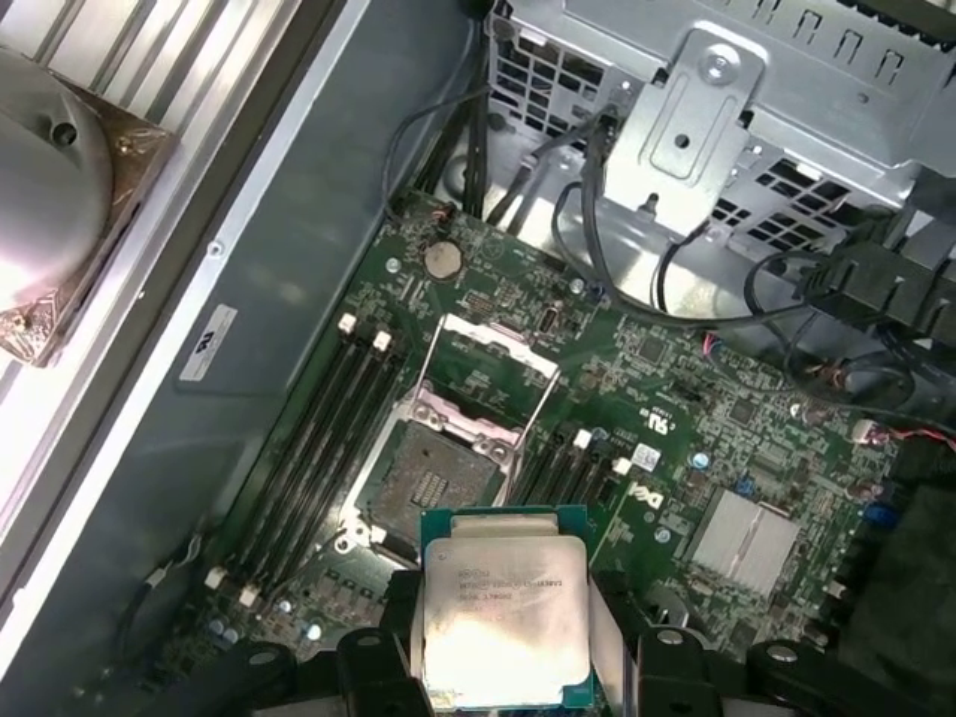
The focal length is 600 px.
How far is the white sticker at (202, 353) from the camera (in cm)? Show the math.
Real size ≈ 3.1 cm
Edges: (188, 382), (227, 306)
Size in the image = √((227 − 188)² + (382 − 306)²) = 85 px
Distance = focal length × real size ÷ size in the image = 600 × 3.1 ÷ 85 = 21.9 cm
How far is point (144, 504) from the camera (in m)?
0.229
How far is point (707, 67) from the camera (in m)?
0.246
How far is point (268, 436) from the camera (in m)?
0.323
